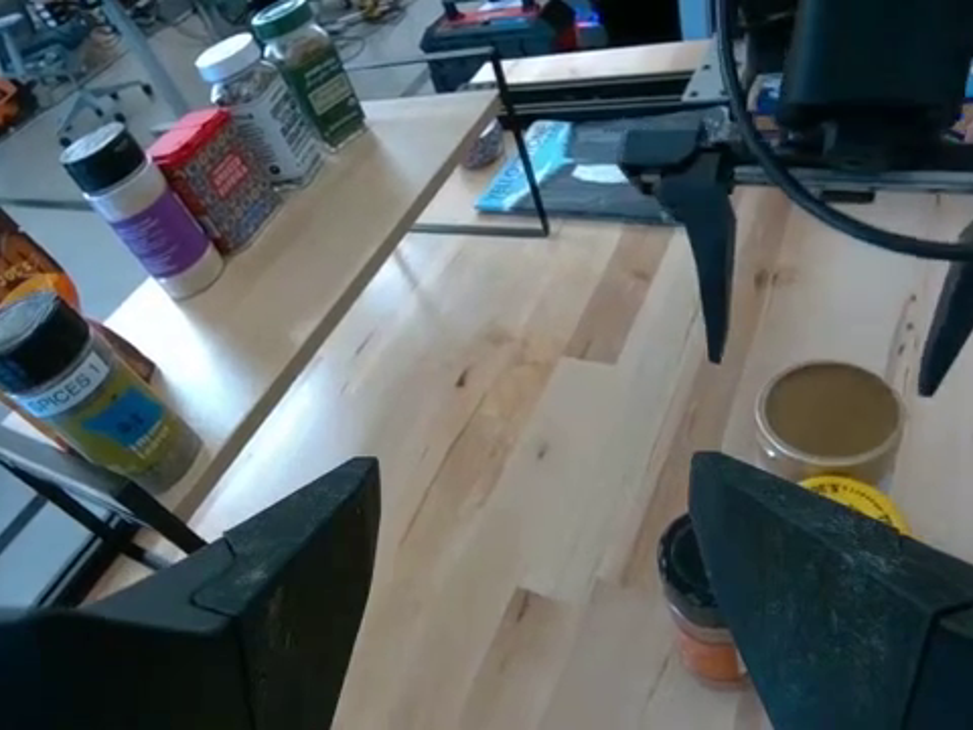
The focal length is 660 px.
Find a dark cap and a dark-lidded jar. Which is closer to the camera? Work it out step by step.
Dark cap: pixel (31, 341), depth ≈ 26.5 cm
Dark-lidded jar: pixel (303, 53), depth ≈ 48.4 cm
Compare the depths: 26.5 < 48.4
Answer: dark cap
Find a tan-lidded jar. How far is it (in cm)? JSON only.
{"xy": [830, 408], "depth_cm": 28.9}
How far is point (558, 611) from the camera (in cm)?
37.9
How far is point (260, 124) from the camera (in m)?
0.466
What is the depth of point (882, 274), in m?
0.464
